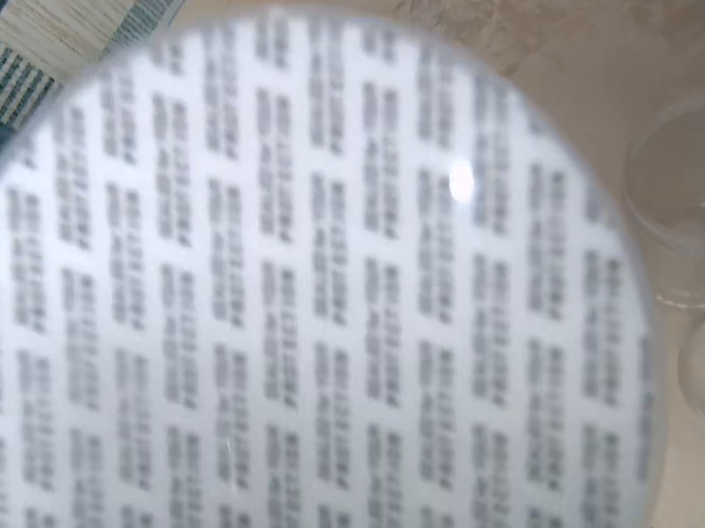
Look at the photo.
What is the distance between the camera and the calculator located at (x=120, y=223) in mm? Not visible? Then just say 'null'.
null
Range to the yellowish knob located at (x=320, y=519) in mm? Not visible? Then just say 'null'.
null
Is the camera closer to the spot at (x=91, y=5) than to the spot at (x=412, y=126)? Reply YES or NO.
NO
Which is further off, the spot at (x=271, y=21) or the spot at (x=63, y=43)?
The spot at (x=63, y=43)
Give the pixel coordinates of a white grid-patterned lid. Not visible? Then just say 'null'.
(x=289, y=389)
